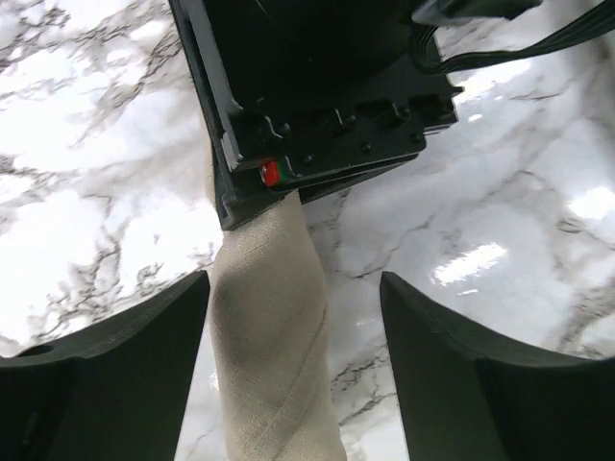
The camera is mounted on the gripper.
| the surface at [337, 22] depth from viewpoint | 3.2 inches |
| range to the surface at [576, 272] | 7.8 inches |
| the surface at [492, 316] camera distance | 8.0 inches |
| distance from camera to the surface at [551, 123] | 7.6 inches |
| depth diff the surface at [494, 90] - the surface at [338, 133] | 3.7 inches |
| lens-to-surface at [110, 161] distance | 8.4 inches |
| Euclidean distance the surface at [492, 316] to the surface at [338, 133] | 6.1 inches |
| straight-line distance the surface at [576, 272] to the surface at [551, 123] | 3.1 inches |
